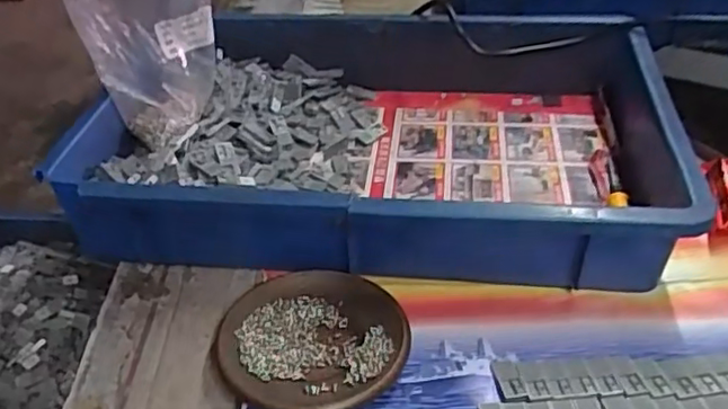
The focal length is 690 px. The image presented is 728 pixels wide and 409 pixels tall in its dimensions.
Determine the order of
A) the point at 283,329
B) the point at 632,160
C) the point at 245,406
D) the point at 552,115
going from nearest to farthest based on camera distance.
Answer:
1. the point at 245,406
2. the point at 283,329
3. the point at 632,160
4. the point at 552,115

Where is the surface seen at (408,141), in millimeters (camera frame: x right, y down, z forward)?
(39, -55, 606)

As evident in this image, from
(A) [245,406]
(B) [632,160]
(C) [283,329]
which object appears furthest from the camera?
(B) [632,160]

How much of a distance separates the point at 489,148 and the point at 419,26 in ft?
0.444

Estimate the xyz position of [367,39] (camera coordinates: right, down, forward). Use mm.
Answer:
(3, -153, 654)

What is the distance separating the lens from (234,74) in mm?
638

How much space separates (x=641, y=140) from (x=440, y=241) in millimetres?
258

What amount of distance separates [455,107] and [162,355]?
36.2 centimetres

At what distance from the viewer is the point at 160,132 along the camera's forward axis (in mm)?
560

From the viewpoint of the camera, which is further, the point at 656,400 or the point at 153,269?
the point at 153,269

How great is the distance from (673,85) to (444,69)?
0.200m

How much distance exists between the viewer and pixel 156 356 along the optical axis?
16.93 inches

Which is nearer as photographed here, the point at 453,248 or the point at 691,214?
the point at 691,214

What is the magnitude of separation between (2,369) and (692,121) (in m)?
0.631

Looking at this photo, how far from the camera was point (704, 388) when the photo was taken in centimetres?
39.4

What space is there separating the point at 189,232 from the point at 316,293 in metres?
0.094

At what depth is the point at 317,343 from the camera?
1.391 feet

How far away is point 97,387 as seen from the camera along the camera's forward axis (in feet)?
1.344

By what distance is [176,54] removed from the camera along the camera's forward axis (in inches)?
22.31

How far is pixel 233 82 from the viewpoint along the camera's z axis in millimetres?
625

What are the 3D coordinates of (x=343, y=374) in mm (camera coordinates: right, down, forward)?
(-12, 100, 404)

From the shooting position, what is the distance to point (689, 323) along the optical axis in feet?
1.425

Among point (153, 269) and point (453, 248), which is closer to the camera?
point (453, 248)
